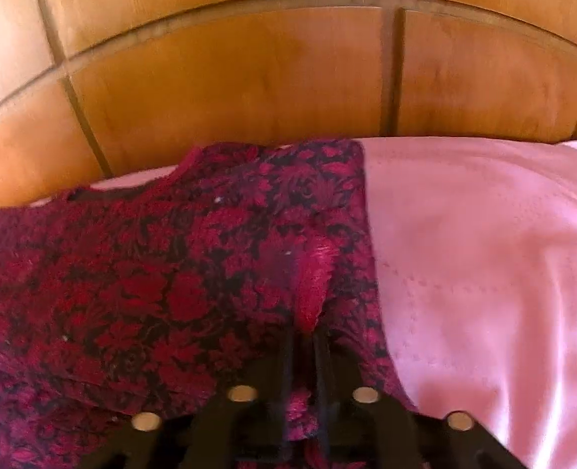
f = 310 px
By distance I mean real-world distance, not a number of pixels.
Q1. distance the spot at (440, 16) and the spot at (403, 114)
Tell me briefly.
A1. Estimated: 14.1 centimeters.

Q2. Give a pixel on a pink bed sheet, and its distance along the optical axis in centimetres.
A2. (523, 276), 16.5 centimeters

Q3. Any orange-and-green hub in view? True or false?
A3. False.

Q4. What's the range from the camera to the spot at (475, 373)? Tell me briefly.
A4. 12.7 centimeters or so.

